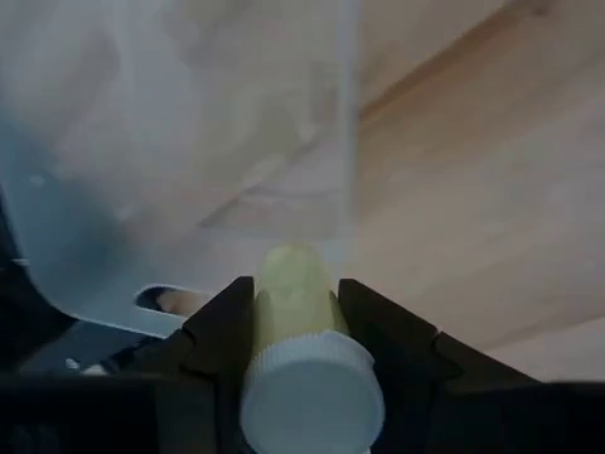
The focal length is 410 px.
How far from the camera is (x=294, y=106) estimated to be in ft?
0.654

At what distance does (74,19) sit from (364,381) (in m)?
0.237

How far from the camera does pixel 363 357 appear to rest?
0.074m

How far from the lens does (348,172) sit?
207 millimetres

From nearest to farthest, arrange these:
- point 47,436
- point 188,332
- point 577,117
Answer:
point 47,436 → point 188,332 → point 577,117

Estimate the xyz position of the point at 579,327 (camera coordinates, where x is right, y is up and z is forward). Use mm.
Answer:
(134, -49, 210)

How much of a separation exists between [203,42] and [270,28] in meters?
0.035

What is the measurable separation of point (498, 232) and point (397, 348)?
0.494 feet

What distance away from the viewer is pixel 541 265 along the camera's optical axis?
20.2 centimetres

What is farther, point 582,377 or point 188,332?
point 582,377

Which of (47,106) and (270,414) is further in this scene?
(47,106)

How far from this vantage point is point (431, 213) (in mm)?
205

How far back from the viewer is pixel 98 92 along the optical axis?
22.4 centimetres

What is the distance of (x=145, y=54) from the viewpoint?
0.207 meters

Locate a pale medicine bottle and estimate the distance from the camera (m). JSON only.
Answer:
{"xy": [293, 309], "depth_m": 0.090}

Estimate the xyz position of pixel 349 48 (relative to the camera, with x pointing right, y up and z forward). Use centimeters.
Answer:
(2.0, 7.9, 18.3)

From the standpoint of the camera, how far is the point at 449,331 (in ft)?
0.754

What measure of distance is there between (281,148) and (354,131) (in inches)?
1.49
